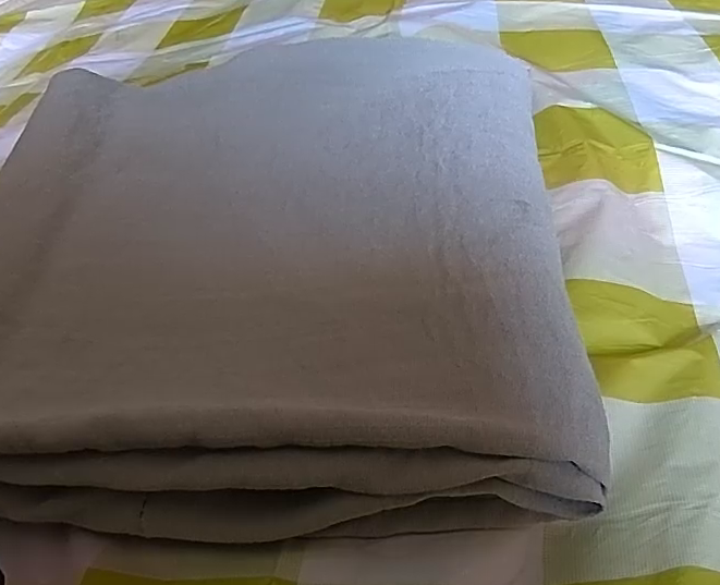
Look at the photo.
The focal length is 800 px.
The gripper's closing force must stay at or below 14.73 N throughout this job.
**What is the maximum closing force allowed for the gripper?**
14.73 N

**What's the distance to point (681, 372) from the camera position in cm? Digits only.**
21.6

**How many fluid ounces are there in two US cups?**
16 fluid ounces

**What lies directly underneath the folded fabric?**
A checked sheet

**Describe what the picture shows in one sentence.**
A folded grey cloth lies on a wrinkled sheet with a yellow-green and white checked pattern.

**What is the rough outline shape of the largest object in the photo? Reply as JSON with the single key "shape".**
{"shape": "rectangular"}

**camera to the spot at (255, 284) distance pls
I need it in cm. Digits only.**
22.0

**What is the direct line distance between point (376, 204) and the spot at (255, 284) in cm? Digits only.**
5.1

